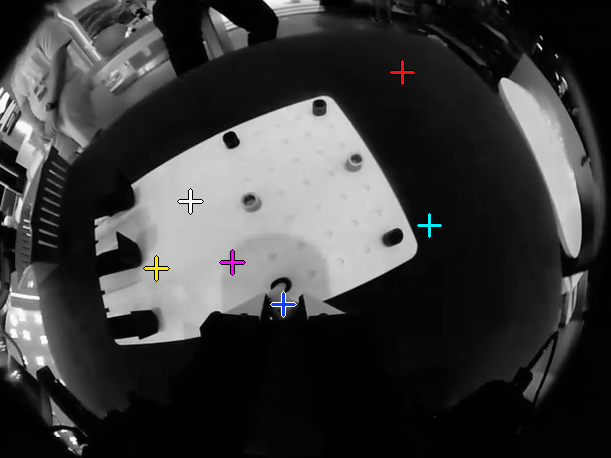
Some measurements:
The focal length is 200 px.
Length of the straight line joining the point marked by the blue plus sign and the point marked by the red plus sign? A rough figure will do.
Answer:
roughly 28 cm
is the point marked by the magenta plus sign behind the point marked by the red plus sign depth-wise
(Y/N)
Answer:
N
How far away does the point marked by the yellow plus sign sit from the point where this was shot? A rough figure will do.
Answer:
roughly 14 cm
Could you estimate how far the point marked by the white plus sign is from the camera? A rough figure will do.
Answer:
roughly 15 cm
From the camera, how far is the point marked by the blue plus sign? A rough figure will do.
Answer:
roughly 11 cm
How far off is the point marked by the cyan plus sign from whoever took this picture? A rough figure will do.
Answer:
roughly 13 cm
